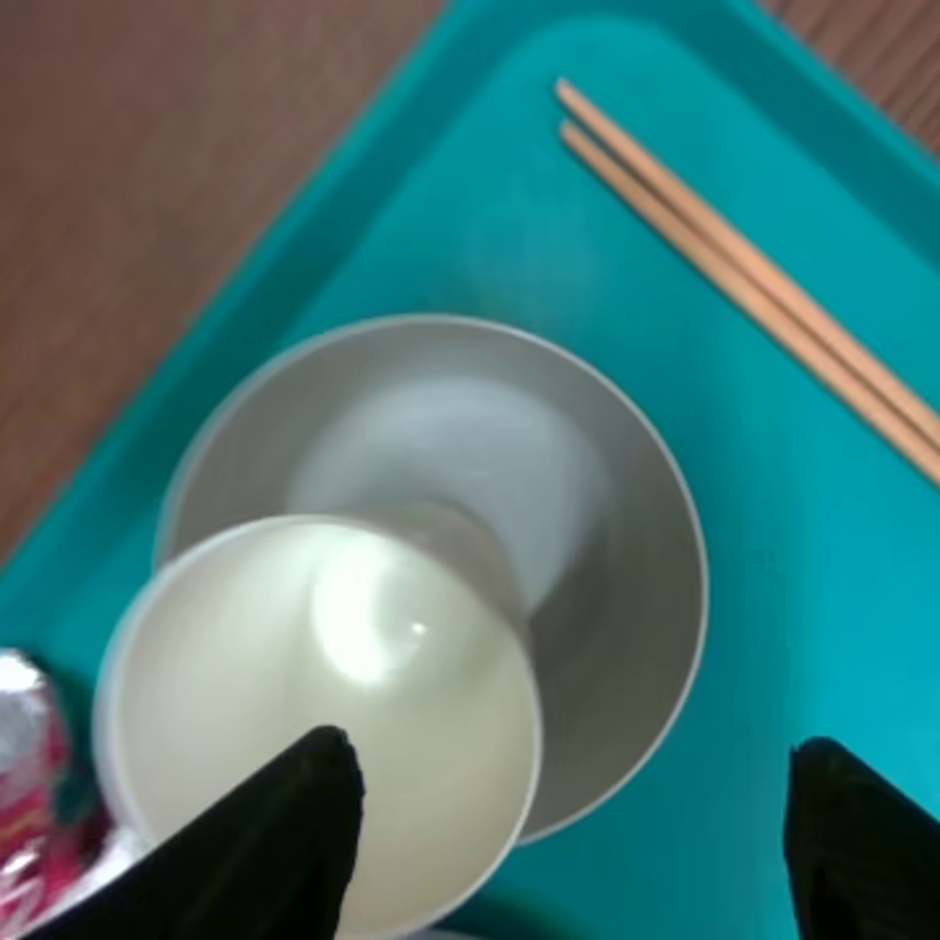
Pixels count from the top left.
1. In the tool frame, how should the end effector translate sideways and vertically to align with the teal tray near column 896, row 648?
right 9.0cm, down 7.7cm
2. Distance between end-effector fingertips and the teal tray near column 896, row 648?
17.0cm
